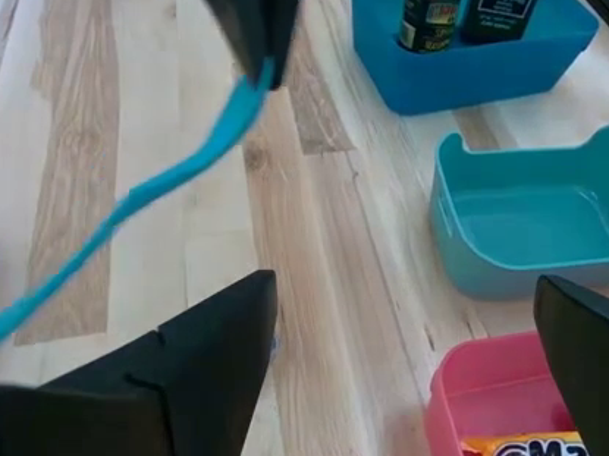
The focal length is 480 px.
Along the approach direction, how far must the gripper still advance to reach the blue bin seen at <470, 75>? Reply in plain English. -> Along the tool axis, the blue bin seen at <470, 75> sits beyond the tool tip by 11.6 inches.
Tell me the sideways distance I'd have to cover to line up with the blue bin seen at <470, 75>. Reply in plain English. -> The sideways correction needed to align the end effector with the blue bin seen at <470, 75> is 2.8 inches to the right.
